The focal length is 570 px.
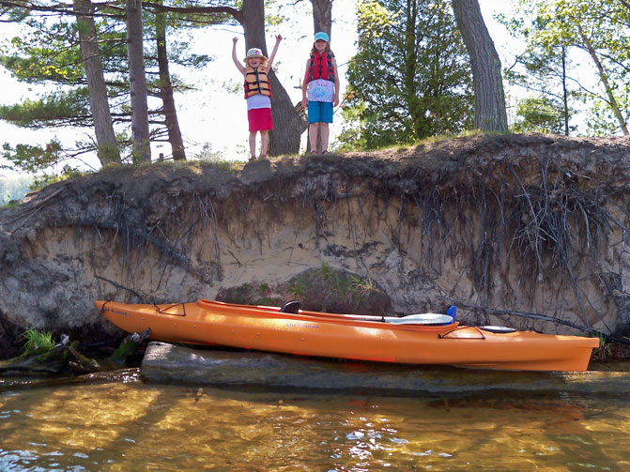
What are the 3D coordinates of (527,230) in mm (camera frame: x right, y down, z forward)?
(2483, -66, 6555)

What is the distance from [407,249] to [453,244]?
58cm

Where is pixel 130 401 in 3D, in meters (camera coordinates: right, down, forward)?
(-1.57, 1.41, 4.89)

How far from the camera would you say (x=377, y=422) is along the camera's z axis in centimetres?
435

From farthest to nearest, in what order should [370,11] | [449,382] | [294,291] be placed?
[370,11]
[294,291]
[449,382]

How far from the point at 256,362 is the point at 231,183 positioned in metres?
2.55

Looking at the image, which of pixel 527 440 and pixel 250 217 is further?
pixel 250 217

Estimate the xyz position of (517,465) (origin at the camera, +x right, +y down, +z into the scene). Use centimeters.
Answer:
(126, 143, 350)

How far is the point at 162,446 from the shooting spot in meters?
3.92

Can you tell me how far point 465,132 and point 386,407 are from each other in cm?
416

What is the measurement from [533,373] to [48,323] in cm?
518

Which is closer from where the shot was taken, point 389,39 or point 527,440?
point 527,440

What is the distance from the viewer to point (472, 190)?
6817mm

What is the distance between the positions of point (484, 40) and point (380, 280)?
401 cm

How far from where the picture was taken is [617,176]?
683cm

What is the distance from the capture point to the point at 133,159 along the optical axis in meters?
7.90

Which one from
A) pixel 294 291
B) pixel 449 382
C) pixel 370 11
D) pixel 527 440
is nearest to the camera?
pixel 527 440

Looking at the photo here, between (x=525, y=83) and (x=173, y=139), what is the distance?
1277cm

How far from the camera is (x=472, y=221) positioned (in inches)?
272

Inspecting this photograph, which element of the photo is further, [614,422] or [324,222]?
[324,222]

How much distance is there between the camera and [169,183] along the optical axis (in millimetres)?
7181

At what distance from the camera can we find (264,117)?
24.1 ft

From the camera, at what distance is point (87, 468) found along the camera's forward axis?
3545 mm
